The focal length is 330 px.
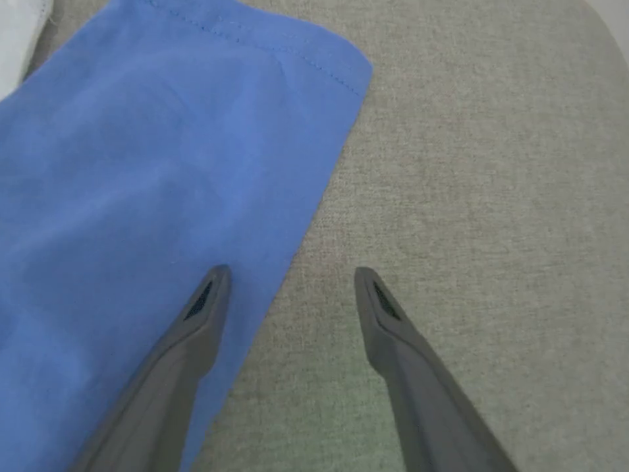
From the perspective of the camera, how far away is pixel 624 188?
165 mm

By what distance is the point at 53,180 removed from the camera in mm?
95

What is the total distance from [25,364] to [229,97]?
0.346ft

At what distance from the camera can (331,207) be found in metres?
0.12

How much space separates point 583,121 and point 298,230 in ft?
0.53

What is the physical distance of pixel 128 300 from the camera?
95mm

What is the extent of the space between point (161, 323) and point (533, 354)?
137 mm

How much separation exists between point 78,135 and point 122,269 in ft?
0.15

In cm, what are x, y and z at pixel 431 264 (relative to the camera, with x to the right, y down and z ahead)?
(4.3, 1.1, 12.4)

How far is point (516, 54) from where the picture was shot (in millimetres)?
164

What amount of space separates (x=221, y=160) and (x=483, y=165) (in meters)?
0.11

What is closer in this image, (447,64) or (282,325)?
(282,325)

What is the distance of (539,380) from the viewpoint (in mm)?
127

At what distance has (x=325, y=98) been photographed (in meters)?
0.13

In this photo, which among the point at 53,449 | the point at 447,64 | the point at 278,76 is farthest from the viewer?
the point at 447,64

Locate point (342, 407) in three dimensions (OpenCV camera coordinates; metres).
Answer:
(0.009, 0.056, 0.106)

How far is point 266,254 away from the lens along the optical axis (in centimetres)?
10.9

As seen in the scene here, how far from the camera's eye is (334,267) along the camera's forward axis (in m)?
0.11

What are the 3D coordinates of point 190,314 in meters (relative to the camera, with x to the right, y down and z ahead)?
(-0.034, 0.021, 0.085)

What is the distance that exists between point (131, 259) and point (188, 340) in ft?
0.12

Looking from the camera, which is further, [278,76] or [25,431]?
[278,76]

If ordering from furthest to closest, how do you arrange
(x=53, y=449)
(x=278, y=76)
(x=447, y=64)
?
(x=447, y=64)
(x=278, y=76)
(x=53, y=449)

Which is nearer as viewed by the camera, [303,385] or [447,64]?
[303,385]
